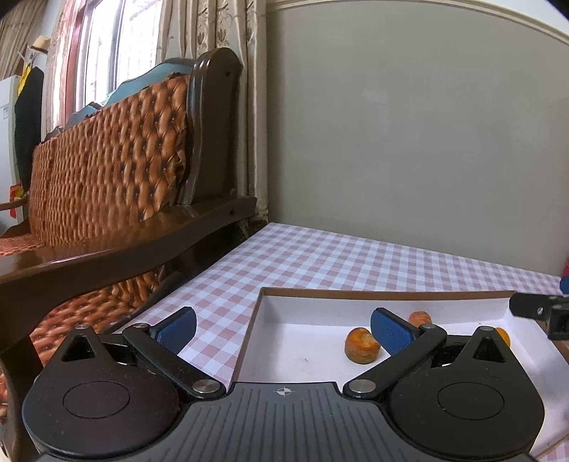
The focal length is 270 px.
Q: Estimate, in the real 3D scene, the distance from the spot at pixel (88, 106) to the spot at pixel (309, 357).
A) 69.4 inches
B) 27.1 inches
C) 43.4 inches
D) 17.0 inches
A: C
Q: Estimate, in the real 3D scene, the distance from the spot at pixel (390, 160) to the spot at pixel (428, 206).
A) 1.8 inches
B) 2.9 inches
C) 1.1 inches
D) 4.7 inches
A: D
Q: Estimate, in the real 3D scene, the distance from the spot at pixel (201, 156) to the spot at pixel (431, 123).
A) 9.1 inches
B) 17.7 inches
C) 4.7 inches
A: B
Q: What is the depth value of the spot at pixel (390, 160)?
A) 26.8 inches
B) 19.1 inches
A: B
